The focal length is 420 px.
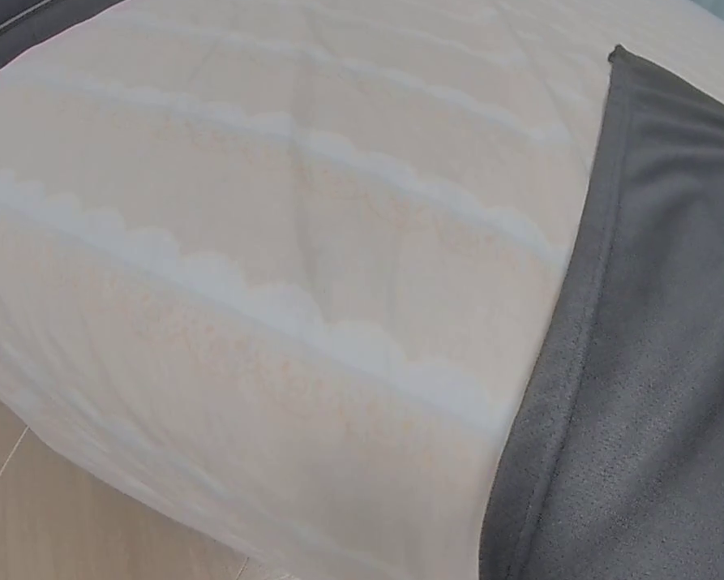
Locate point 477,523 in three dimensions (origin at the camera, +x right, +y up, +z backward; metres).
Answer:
(0.032, -0.067, -0.107)

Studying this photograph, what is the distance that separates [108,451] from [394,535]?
15.2 cm

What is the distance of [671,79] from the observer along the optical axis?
25.2cm

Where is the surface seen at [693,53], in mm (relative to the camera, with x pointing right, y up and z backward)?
(381, 336, -417)

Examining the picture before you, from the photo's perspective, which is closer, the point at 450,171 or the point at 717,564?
the point at 717,564

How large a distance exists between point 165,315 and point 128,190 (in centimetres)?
6.4

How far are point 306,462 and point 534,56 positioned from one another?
304mm

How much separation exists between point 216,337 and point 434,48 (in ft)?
0.756

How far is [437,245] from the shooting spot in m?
0.154

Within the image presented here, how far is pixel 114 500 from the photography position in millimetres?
483

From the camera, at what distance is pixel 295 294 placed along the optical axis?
141 mm

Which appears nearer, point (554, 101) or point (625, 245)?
point (625, 245)

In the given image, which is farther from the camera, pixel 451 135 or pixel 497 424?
pixel 451 135

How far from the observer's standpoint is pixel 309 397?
125 mm

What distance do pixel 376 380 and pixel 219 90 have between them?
0.580ft

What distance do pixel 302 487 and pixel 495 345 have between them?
7.7cm

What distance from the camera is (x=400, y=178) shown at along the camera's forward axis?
17.6 cm

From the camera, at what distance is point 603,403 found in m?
0.115

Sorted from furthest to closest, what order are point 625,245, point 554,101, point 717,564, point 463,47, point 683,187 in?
1. point 463,47
2. point 554,101
3. point 683,187
4. point 625,245
5. point 717,564

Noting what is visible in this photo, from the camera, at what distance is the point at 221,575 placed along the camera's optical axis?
428 mm

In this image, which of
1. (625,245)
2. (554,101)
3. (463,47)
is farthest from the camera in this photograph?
(463,47)

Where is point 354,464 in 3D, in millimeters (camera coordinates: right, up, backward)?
(-4, -50, -117)

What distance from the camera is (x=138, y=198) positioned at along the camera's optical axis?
16.9cm
